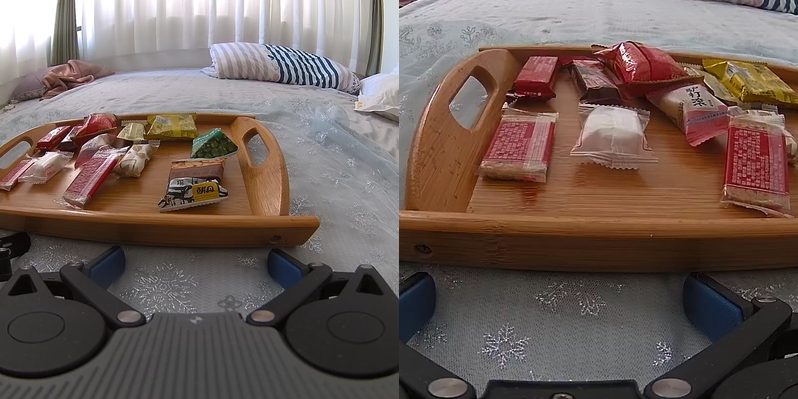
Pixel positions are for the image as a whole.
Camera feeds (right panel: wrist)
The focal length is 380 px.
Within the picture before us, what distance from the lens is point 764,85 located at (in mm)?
302

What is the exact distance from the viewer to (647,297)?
0.149 metres

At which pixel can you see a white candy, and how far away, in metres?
(612,132), 0.206 metres

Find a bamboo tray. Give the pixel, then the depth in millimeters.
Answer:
(615, 231), 143 millimeters

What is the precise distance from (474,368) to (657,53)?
25.0 cm

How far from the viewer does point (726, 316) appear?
0.357 feet

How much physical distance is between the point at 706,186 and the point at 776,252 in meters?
0.062

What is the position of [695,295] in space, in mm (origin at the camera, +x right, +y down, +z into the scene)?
(35, 35, 133)

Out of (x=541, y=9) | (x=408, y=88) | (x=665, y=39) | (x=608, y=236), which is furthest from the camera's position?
(x=541, y=9)

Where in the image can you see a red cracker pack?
(520, 143)

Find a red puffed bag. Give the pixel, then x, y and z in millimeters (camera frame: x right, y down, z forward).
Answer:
[641, 62], at (33, -101, 268)

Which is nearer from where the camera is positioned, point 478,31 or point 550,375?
point 550,375

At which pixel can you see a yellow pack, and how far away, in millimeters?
(753, 83), 303 millimeters

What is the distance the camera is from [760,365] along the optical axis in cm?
6.6

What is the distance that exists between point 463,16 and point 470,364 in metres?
0.655

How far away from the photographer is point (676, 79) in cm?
26.2

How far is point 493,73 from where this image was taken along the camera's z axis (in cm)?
28.1

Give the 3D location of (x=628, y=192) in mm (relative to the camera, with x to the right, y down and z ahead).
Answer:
(16, -4, 198)

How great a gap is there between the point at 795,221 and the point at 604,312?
0.088m

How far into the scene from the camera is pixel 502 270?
15.4 centimetres

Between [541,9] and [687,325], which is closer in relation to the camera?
[687,325]

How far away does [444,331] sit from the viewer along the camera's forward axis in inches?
5.02
